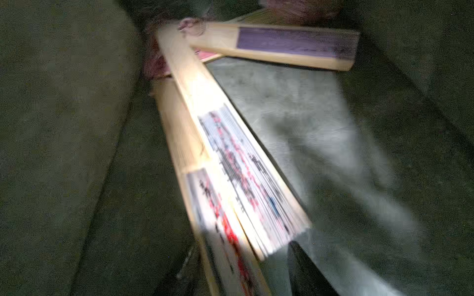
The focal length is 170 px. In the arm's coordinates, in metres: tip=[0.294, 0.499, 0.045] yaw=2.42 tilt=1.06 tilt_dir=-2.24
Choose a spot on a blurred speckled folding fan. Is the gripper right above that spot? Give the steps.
Blurred speckled folding fan: pixel (220, 230)
Where the gripper would land: (239, 247)
Error right in the image ≈ -0.012 m
Error up in the image ≈ 0.009 m
Image right, in the arm's axes = (cos(yaw), sin(yaw)) = (cos(2.42), sin(2.42)) = (-0.751, 0.661)
Image up, in the arm's axes = (-sin(yaw), cos(yaw)) = (-0.661, -0.751)
Move = error right * image right + error up * image up = -0.012 * (-0.751, 0.661) + 0.009 * (-0.661, -0.751) = (0.003, -0.015) m
New position = tip + move = (0.294, 0.499) + (0.003, -0.015) = (0.297, 0.484) m
Distance to move = sqrt(0.003^2 + (-0.015)^2) = 0.015 m
Lined up (within 0.02 m)? 0.015 < 0.02, so yes
